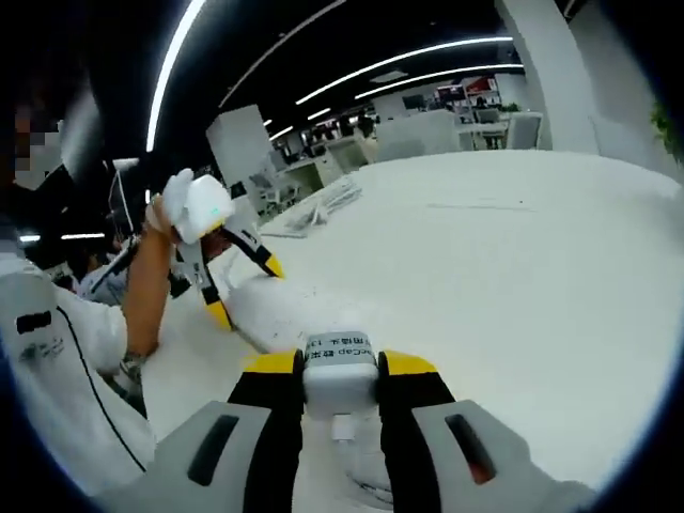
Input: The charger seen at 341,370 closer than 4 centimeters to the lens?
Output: No.
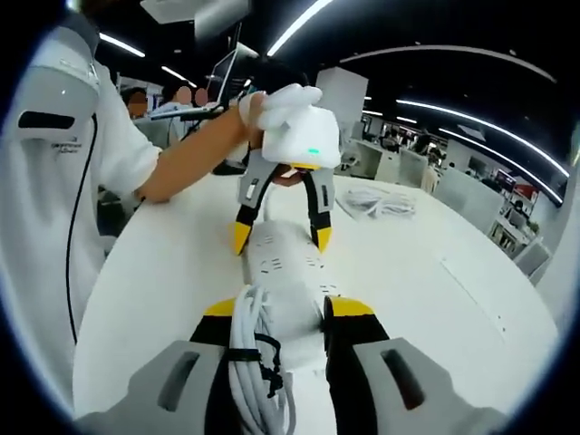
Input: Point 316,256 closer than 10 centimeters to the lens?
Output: No.
